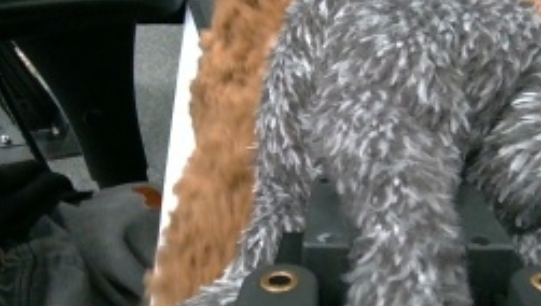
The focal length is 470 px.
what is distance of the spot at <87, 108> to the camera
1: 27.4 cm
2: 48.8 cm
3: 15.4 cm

2

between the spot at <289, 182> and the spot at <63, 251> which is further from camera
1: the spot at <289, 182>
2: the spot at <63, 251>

2

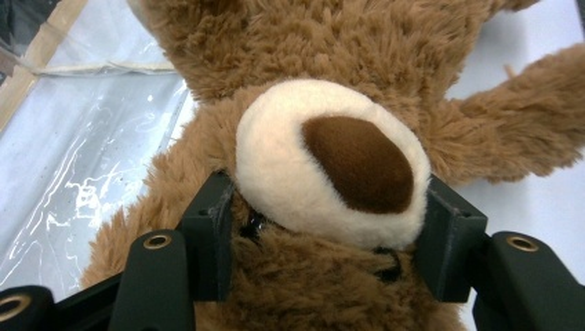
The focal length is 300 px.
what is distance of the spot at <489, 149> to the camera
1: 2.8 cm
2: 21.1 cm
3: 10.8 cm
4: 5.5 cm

3

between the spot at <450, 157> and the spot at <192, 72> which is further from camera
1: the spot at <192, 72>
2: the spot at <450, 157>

1

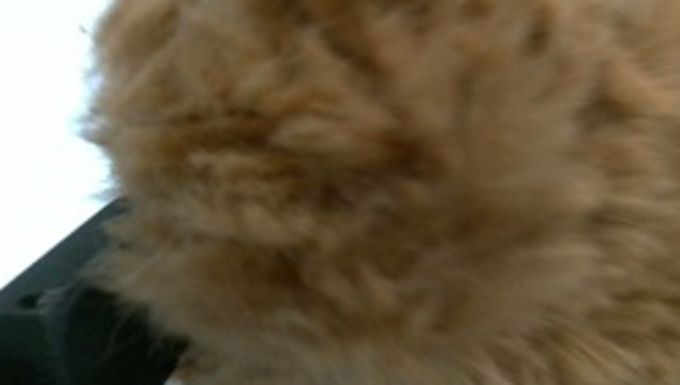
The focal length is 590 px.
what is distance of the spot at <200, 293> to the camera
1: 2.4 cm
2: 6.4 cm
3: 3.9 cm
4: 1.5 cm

2

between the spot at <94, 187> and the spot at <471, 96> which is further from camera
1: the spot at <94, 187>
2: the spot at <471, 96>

1

